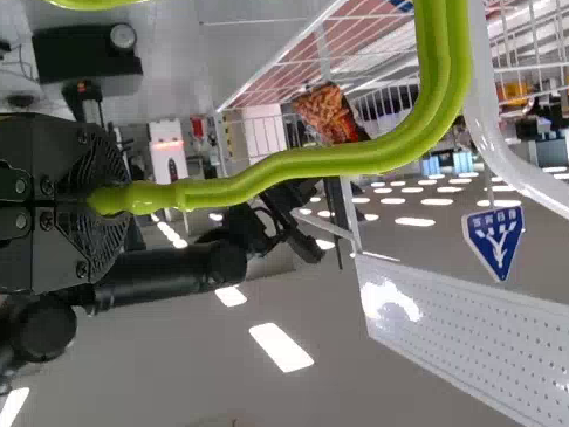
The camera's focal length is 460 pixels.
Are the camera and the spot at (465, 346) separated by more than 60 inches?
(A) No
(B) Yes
A

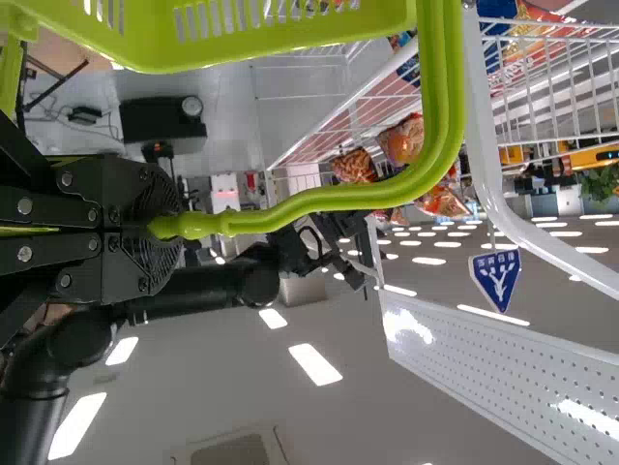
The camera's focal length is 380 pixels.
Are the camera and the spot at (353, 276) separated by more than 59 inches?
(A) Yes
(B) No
B

